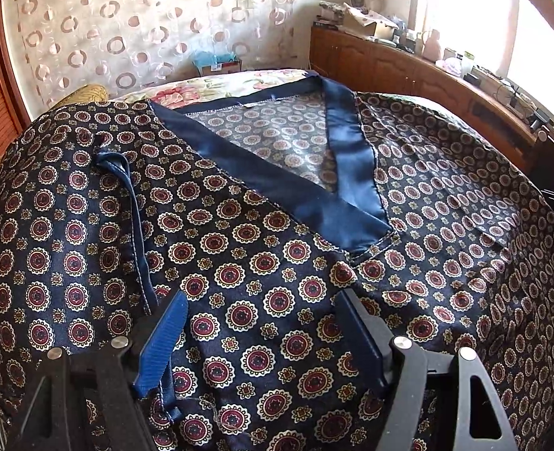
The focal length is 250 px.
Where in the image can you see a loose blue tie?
[135, 218]

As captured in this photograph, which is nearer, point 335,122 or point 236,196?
point 236,196

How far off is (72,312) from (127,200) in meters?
0.082

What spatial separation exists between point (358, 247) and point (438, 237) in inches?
2.69

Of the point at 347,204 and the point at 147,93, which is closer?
the point at 347,204

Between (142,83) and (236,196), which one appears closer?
(236,196)

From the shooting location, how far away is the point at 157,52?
4.349ft

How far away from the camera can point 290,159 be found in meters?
0.194

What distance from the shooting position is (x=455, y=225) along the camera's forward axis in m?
0.162

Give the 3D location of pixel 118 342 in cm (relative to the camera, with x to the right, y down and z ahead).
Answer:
(-5.3, 3.9, 6.4)

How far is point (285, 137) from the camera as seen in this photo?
215mm

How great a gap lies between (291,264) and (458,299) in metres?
0.110

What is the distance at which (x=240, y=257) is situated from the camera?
13.7cm

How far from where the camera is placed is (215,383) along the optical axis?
3.69 inches

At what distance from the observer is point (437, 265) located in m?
0.138

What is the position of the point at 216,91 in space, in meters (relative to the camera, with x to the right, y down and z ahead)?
(-0.252, -0.580, 0.936)

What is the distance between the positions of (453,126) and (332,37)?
1.801 metres

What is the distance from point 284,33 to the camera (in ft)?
5.101
